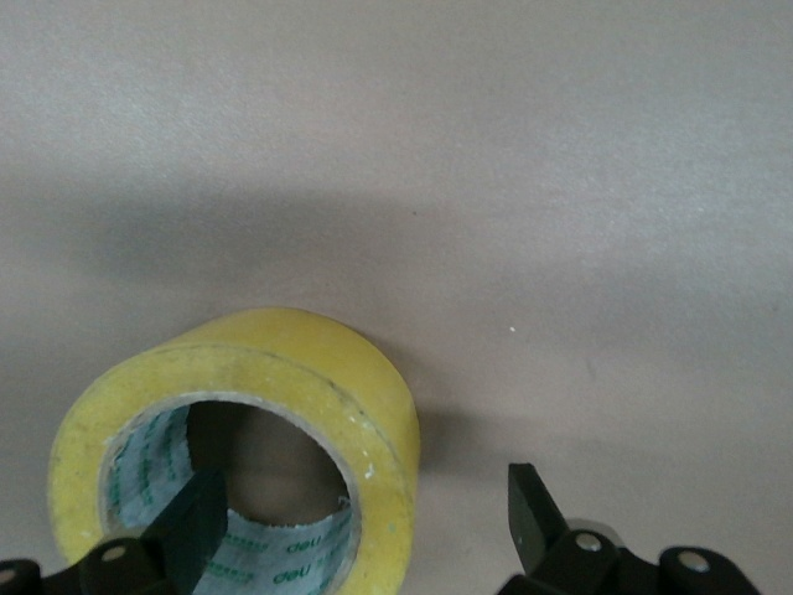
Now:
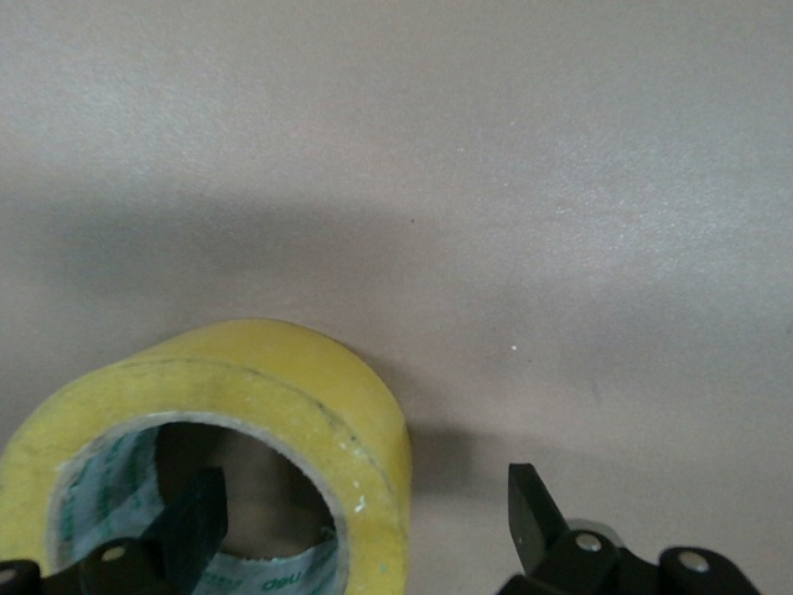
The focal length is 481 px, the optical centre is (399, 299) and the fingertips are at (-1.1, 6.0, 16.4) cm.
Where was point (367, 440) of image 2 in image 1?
[374, 414]
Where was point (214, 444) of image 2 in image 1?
[240, 419]
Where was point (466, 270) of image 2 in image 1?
[466, 258]
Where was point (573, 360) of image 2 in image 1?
[568, 339]
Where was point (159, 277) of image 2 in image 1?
[184, 271]
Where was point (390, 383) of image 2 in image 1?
[398, 364]
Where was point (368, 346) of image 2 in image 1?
[377, 330]
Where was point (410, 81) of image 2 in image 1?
[409, 82]
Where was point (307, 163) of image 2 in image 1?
[316, 162]
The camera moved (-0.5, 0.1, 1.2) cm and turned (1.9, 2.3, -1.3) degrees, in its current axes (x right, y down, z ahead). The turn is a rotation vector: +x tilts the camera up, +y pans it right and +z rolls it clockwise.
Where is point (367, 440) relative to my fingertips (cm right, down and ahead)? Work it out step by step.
Match in image 1: (374, 414)
Lens distortion: small
With the camera's turn undone = (374, 414) rotated by (-1.9, -2.3, 1.3) degrees = (351, 431)
Shift in x = 351 − 367 = -16 px
Pixels from centre = 351 − 399 = -48 px
Depth = (focal length × move right − pixels from centre × move ahead) ÷ shift = (481 × (-0.5) − (-48) × 1.2) ÷ (-16) = (-240.5 − (-57.6)) ÷ (-16) = -182.9 ÷ (-16) = 11.4 cm
Right of the camera = (x − centre x) × depth ÷ focal length = (367 − 399) × 11.4 ÷ 481 = -0.8 cm
Down from the camera = (y − centre y) × depth ÷ focal length = (440 − 299) × 11.4 ÷ 481 = 3.3 cm
From the fingertips = (right, down, depth) − fingertips = (-0.8, 3.3, 11.4) − (-1.1, 6.0, 16.4) = (0.3, -2.7, -5.0) cm
Is that point where the fingertips would close? no
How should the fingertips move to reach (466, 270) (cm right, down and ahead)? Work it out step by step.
Match in image 1: (466, 258)
Lens distortion: small
With the camera's turn undone = (466, 258) rotated by (-1.9, -2.3, 1.3) degrees = (447, 275)
Shift in x = 447 − 466 = -19 px
Pixels from centre = 447 − 399 = 48 px
Depth = (focal length × move right − pixels from centre × move ahead) ÷ shift = (481 × (-0.5) − 48 × 1.2) ÷ (-19) = (-240.5 − 57.6) ÷ (-19) = -298.1 ÷ (-19) = 15.7 cm
Right of the camera = (x − centre x) × depth ÷ focal length = (466 − 399) × 15.7 ÷ 481 = 2.2 cm
Down from the camera = (y − centre y) × depth ÷ focal length = (270 − 299) × 15.7 ÷ 481 = -0.9 cm
From the fingertips = (right, down, depth) − fingertips = (2.2, -0.9, 15.7) − (-1.1, 6.0, 16.4) = (3.3, -6.9, -0.7) cm
Is that point where the fingertips would close? no
